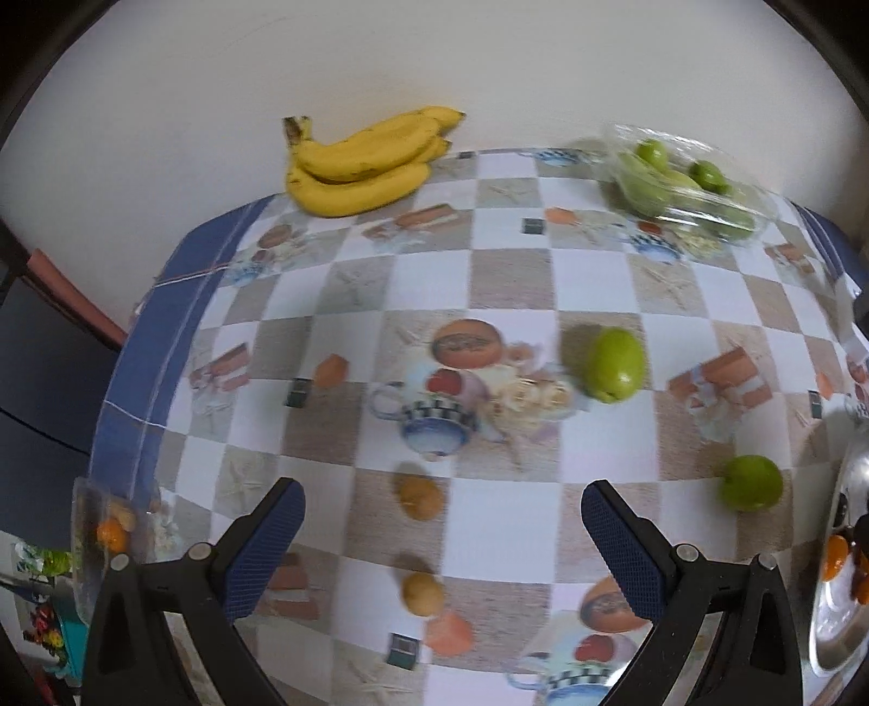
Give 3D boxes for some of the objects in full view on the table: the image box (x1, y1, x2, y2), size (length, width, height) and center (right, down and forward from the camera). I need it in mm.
- small brown round fruit: [402, 572, 445, 617]; [25, 22, 21]; [-6, 134, 152] mm
- small brown round fruit: [399, 476, 444, 521]; [26, 22, 21]; [-7, 84, 181] mm

